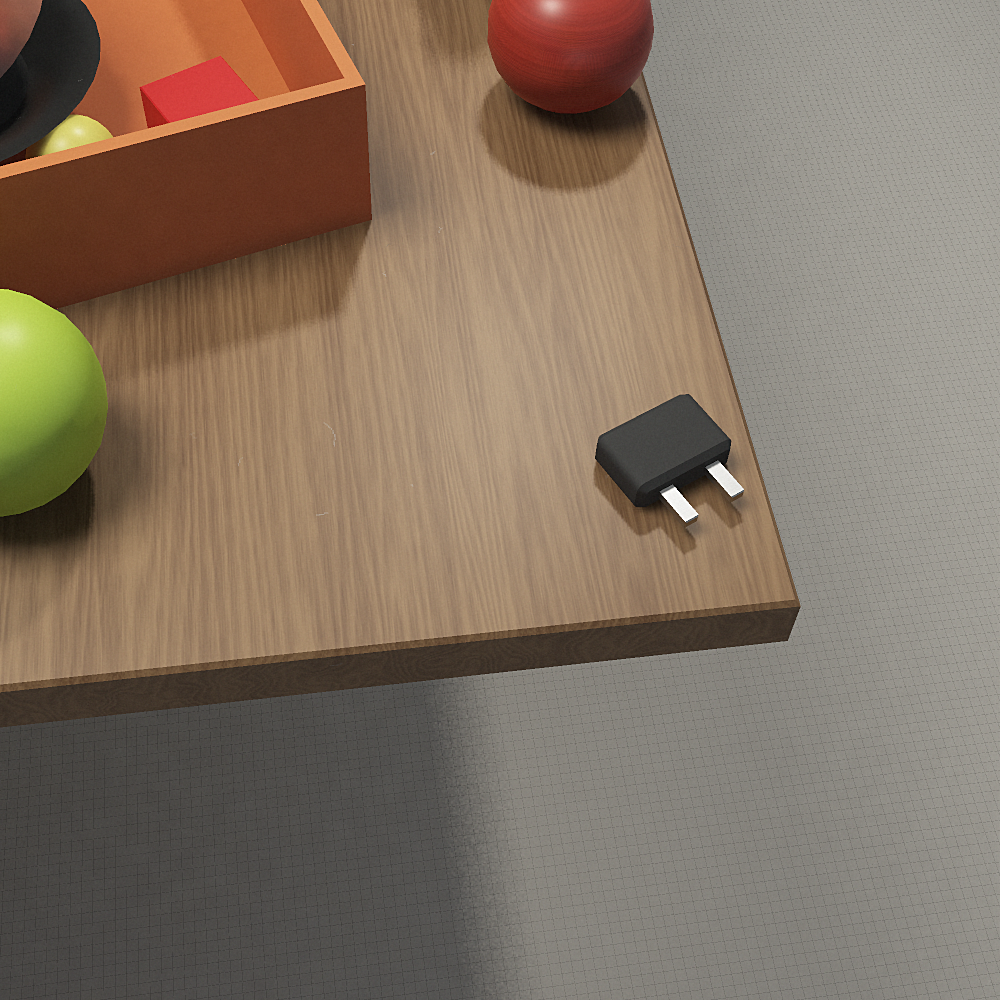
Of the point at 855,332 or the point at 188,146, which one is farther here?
the point at 855,332

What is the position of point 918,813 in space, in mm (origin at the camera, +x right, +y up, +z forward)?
(404, -303, 1469)

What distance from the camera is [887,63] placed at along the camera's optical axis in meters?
2.110

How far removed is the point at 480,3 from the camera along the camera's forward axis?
0.760m

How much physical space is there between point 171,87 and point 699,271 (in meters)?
0.241

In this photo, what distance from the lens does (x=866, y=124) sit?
80.17 inches

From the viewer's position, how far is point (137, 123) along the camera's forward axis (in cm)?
69.8

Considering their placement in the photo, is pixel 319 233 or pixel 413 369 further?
pixel 319 233

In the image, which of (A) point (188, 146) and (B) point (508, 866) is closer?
(A) point (188, 146)

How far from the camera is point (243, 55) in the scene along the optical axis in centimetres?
72.7

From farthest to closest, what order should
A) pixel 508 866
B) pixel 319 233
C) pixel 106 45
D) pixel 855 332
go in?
pixel 855 332 → pixel 508 866 → pixel 106 45 → pixel 319 233

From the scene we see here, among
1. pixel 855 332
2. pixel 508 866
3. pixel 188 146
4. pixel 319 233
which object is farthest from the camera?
pixel 855 332

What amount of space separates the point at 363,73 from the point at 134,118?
0.361 ft

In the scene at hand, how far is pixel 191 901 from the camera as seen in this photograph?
54.94 inches

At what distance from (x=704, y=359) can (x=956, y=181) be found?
1.483 m

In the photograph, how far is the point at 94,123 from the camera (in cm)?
64.5

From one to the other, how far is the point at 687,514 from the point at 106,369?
0.242m

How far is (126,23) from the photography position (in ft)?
2.421

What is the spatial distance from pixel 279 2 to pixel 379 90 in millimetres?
66

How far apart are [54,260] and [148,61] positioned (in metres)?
0.156

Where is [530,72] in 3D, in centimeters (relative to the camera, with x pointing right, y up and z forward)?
(1.4, 19.0, 67.6)

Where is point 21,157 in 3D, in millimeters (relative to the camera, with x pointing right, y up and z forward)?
(-214, 154, 682)

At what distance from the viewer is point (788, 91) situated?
2.069 metres
